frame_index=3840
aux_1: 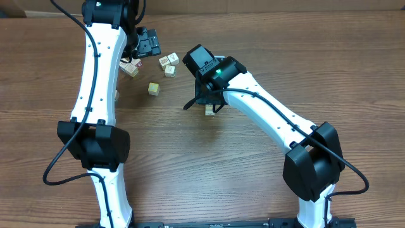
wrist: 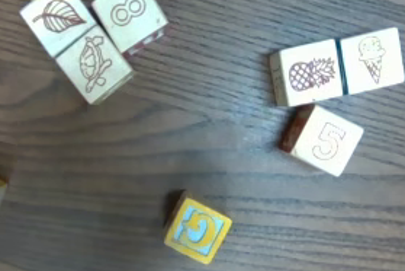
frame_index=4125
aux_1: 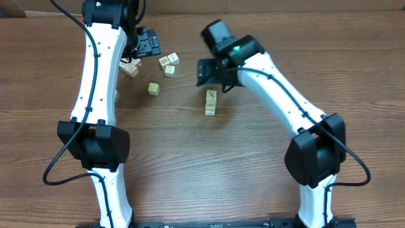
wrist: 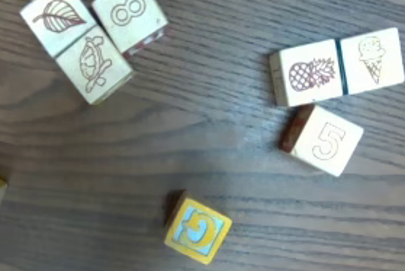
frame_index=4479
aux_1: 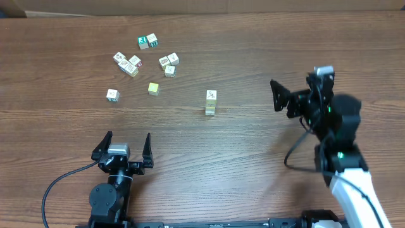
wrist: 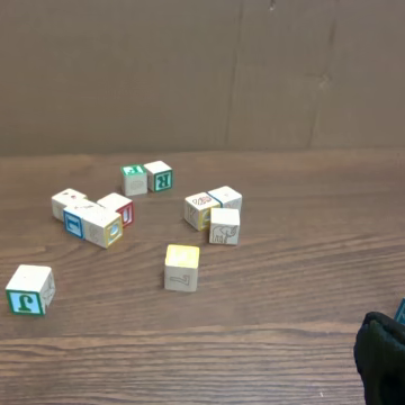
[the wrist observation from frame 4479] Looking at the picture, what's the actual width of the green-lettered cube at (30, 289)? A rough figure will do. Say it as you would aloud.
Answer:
four centimetres
